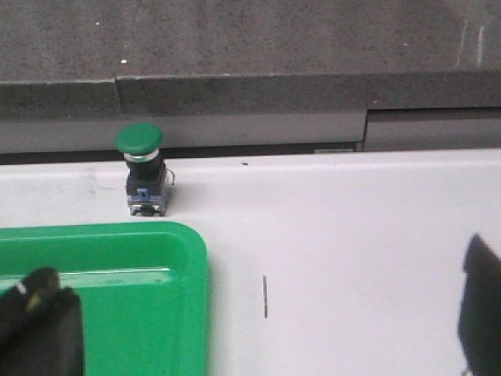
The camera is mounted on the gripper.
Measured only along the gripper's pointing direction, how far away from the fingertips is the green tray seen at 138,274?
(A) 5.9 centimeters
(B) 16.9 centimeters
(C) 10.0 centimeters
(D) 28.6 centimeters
(D)
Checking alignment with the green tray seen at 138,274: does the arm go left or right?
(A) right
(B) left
(B)
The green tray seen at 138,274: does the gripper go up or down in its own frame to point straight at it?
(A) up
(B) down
(B)
